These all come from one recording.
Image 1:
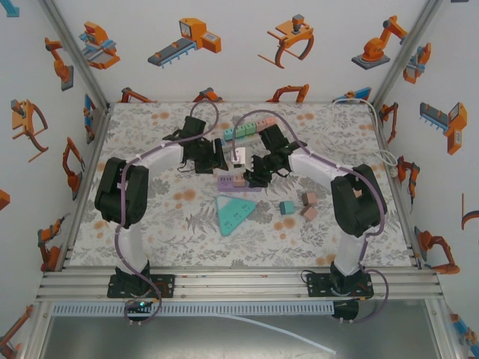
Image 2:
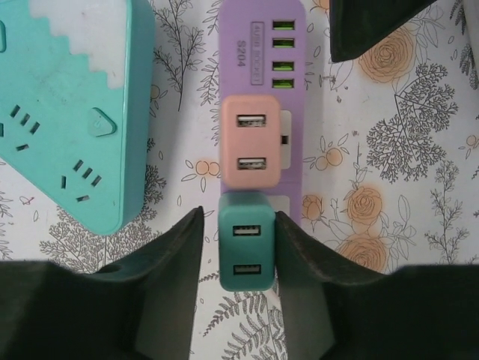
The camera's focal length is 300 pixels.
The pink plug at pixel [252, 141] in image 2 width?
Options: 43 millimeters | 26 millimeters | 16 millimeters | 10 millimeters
26 millimeters
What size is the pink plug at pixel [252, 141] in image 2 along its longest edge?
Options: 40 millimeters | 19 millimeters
40 millimeters
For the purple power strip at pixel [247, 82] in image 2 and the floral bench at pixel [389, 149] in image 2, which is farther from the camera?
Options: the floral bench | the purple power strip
the floral bench
